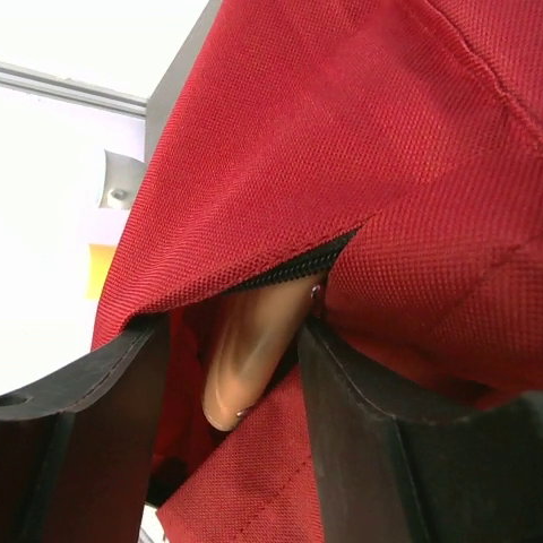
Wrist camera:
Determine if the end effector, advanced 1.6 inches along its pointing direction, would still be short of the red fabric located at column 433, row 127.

No

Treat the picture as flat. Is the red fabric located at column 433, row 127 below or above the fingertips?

The red fabric located at column 433, row 127 appears above the fingertips in the picture.

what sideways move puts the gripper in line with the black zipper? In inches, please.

Close to 0.9 inches right.

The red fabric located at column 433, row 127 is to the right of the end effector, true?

Yes

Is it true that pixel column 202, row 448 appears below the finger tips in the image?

Yes.

